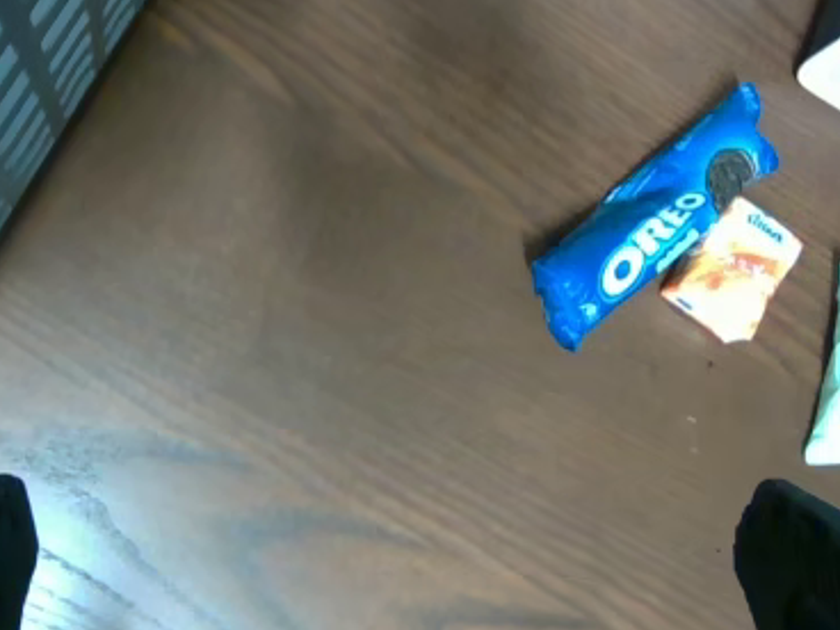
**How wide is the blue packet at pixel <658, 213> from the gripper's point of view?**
0.054m.

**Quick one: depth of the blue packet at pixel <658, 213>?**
0.411m.

